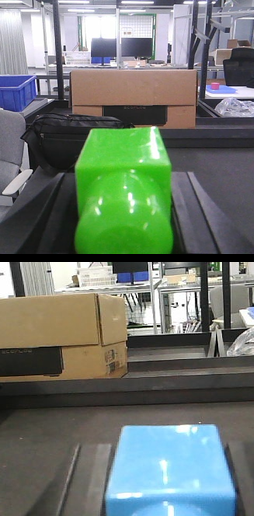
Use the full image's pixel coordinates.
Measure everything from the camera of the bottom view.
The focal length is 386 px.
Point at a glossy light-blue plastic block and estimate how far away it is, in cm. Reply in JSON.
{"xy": [169, 476], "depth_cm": 8.7}
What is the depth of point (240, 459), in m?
0.10
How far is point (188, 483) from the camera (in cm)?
8.5
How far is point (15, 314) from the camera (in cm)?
98.0
